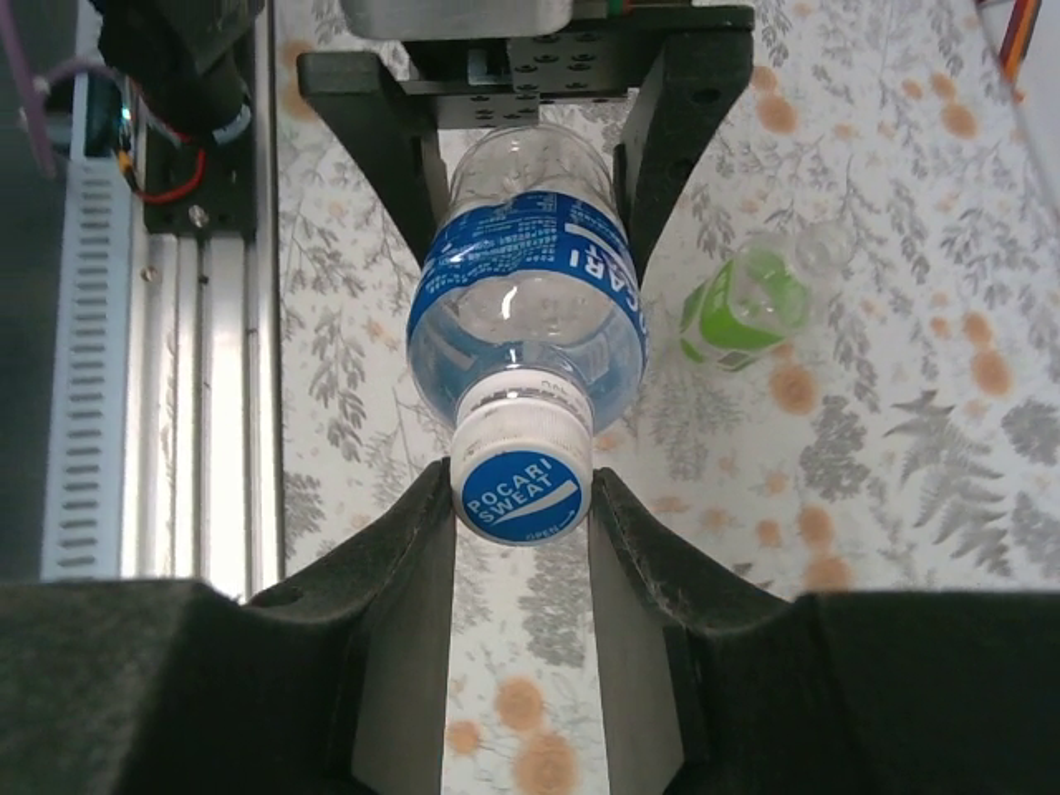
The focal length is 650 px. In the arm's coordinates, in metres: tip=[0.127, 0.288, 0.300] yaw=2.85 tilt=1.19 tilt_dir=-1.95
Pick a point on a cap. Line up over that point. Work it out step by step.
Cap: pixel (519, 481)
Where the gripper would land: (525, 478)
Gap right in the picture ≈ -0.006 m
Gap up in the picture ≈ -0.004 m
Picture right, in the arm's axes = (cos(yaw), sin(yaw)) = (cos(2.85), sin(2.85)) = (-0.958, 0.287)
Picture up, in the arm's axes = (-sin(yaw), cos(yaw)) = (-0.287, -0.958)
Move = gap right × picture right + gap up × picture up = -0.006 × (-0.958, 0.287) + (-0.004) × (-0.287, -0.958) = (0.007, 0.002) m
Target = tip + move = (0.127, 0.288) + (0.007, 0.002) = (0.134, 0.290) m
Length of the move = √(0.007² + 0.002²) = 0.007 m
Lined up before moving (within 0.02 m)? 0.007 < 0.02, so yes
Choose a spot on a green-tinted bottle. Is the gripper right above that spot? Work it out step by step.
Green-tinted bottle: pixel (737, 305)
Where the gripper would land: (525, 478)
Gap right in the picture ≈ 0.171 m
Gap up in the picture ≈ 0.150 m
Picture right, in the arm's axes = (cos(yaw), sin(yaw)) = (cos(2.85), sin(2.85)) = (-0.958, 0.287)
Picture up, in the arm's axes = (-sin(yaw), cos(yaw)) = (-0.287, -0.958)
Move = gap right × picture right + gap up × picture up = 0.171 × (-0.958, 0.287) + 0.150 × (-0.287, -0.958) = (-0.207, -0.095) m
Target = tip + move = (0.127, 0.288) + (-0.207, -0.095) = (-0.080, 0.193) m
Length of the move = √((-0.207)² + (-0.095)²) = 0.228 m
Lined up (within 0.02 m)? 0.228 ≥ 0.02, so no
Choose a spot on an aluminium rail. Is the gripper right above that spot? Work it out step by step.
Aluminium rail: pixel (166, 416)
Where the gripper would land: (525, 478)
Gap right in the picture ≈ -0.172 m
Gap up in the picture ≈ 0.084 m
Picture right, in the arm's axes = (cos(yaw), sin(yaw)) = (cos(2.85), sin(2.85)) = (-0.958, 0.287)
Picture up, in the arm's axes = (-sin(yaw), cos(yaw)) = (-0.287, -0.958)
Move = gap right × picture right + gap up × picture up = -0.172 × (-0.958, 0.287) + 0.084 × (-0.287, -0.958) = (0.141, -0.130) m
Target = tip + move = (0.127, 0.288) + (0.141, -0.130) = (0.268, 0.158) m
Length of the move = √(0.141² + (-0.130)²) = 0.192 m
Lined up (within 0.02 m)? 0.192 ≥ 0.02, so no
